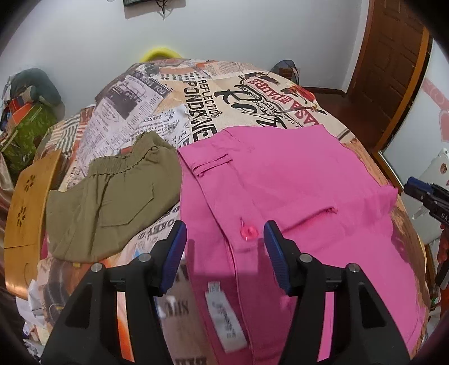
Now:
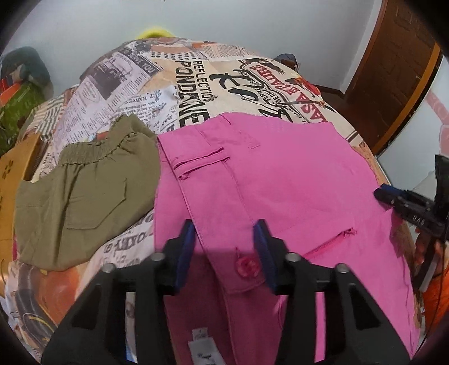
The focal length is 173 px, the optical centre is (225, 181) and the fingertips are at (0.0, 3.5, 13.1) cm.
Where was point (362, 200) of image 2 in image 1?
[348, 185]
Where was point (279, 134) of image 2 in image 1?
[274, 139]
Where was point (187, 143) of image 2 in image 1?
[201, 153]
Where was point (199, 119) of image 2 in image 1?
[209, 133]
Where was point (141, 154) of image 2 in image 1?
[163, 163]
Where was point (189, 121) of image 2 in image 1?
[201, 135]
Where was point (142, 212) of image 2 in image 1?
[169, 206]
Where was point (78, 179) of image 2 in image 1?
[108, 186]
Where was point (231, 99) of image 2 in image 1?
[233, 113]
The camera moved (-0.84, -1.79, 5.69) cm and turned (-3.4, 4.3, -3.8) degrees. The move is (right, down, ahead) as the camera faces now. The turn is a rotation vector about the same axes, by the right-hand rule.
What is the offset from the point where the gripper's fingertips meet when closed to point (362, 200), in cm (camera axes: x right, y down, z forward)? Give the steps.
Same point in image 1: (348, 185)
Lens distortion: too large to triangulate
Depth by eye ~ 16.4 cm
Right of the camera ~ 17.2 cm
Down from the camera ~ 2.4 cm
From the fingertips = (right, down, depth) - fingertips = (17.2, 2.4, 16.4) - (0.0, 3.5, 13.1) = (17.2, -1.1, 3.3) cm
Would the fingertips close on that exact spot? no
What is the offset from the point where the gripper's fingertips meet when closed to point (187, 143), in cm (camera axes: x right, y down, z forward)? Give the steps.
Same point in image 1: (201, 153)
Lens distortion: small
Corrected for the turn = (201, 153) rotated by (3.4, -4.3, 3.8) degrees = (190, 140)
Shift in x = 190 - 187 = 3 px, too small to triangulate
Depth by eye ~ 16.1 cm
Right of the camera = (x - centre x) * depth / focal length = (187 - 225) * 16.1 / 173 = -3.5 cm
Down from the camera = (y - centre y) * depth / focal length = (143 - 181) * 16.1 / 173 = -3.5 cm
From the fingertips = (right, down, depth) - fingertips = (-3.5, -3.5, 16.1) - (0.0, 3.5, 13.1) = (-3.5, -7.0, 3.0) cm
Would the fingertips close on that exact spot? no
